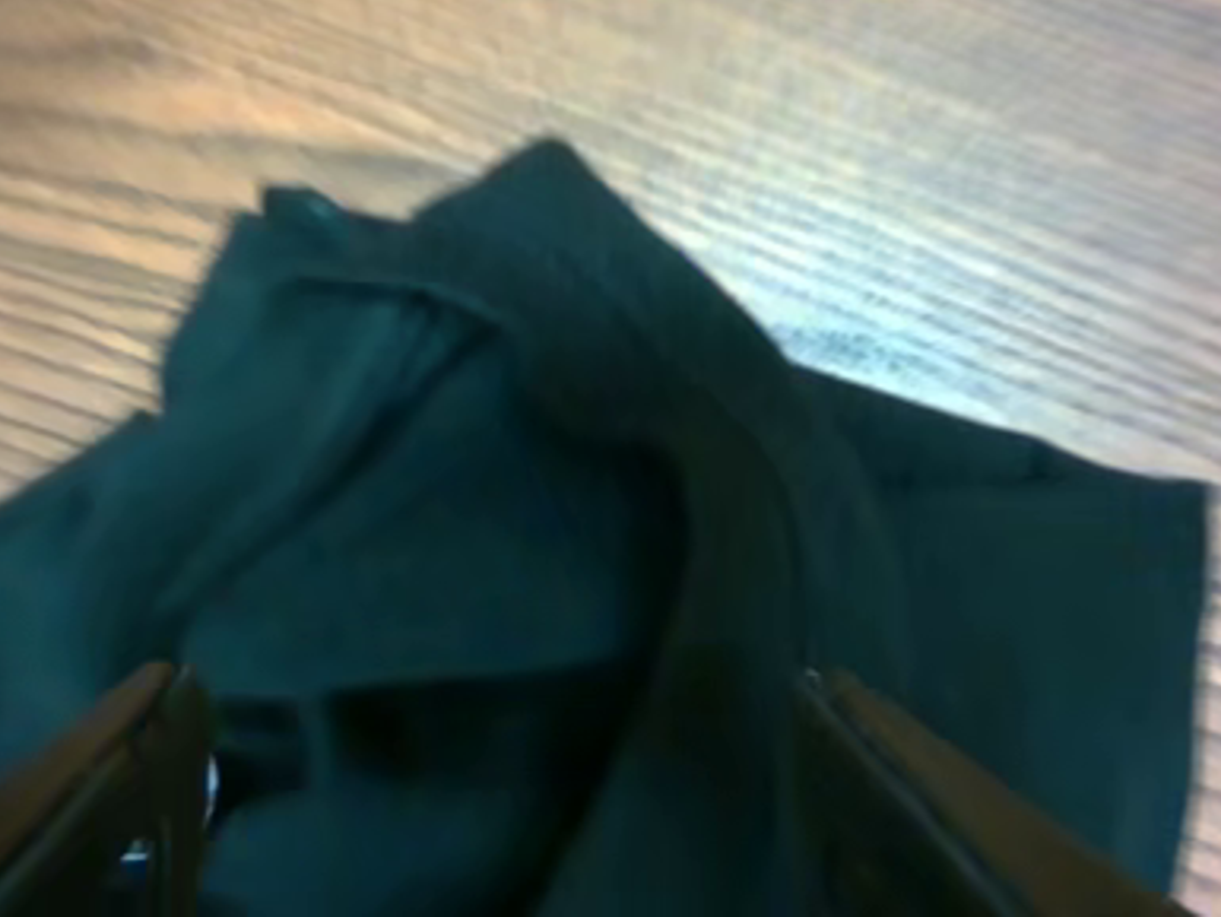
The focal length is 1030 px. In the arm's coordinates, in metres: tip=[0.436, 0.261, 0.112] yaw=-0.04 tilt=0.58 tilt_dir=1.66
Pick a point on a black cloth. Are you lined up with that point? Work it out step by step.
Black cloth: at (496, 521)
Where the gripper would land: (535, 613)
Error right in the image ≈ -0.008 m
Error up in the image ≈ 0.016 m
Image right, in the arm's axes = (cos(yaw), sin(yaw)) = (cos(-0.04), sin(-0.04)) = (0.999, -0.040)
Image up, in the arm's axes = (-sin(yaw), cos(yaw)) = (0.040, 0.999)
Move = error right × image right + error up × image up = -0.008 × (0.999, -0.040) + 0.016 × (0.040, 0.999) = (-0.007, 0.016) m
Goal = tip + move = (0.436, 0.261) + (-0.007, 0.016) = (0.429, 0.277) m
Distance to move = √((-0.007)² + 0.016²) = 0.017 m
Lined up (within 0.02 m)? 0.017 < 0.02, so yes
